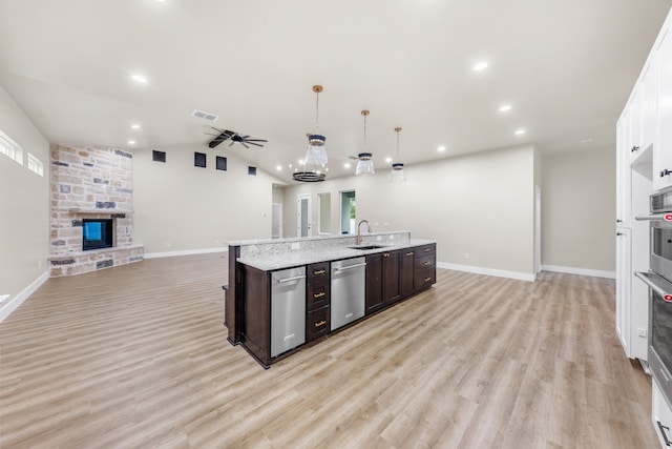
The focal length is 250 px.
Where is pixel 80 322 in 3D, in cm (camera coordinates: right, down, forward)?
(-323, 123, 318)

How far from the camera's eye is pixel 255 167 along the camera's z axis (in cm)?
1032

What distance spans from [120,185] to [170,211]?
150 cm

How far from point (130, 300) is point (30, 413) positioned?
2619 millimetres

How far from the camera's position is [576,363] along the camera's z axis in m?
2.39

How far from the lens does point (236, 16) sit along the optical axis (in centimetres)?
204

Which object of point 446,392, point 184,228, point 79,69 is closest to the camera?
point 446,392

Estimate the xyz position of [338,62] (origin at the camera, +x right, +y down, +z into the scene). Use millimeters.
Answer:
(27, -1685, 2625)

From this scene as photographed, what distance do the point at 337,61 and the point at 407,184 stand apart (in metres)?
5.45

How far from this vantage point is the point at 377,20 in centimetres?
205

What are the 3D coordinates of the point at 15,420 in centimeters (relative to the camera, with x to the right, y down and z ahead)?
(-211, 128, 166)

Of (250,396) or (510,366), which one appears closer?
(250,396)

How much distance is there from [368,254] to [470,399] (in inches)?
71.3

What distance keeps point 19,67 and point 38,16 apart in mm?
1270

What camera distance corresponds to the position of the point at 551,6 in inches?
75.1

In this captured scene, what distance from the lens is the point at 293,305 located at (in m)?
2.47

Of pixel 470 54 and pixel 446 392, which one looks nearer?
pixel 446 392

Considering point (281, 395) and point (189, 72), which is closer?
point (281, 395)

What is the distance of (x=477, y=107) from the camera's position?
3.70 m

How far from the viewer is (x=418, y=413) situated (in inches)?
69.0

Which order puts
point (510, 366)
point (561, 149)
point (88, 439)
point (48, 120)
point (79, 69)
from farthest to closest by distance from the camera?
point (561, 149), point (48, 120), point (79, 69), point (510, 366), point (88, 439)

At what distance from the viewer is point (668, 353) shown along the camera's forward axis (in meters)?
1.33

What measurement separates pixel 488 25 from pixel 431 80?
88 cm
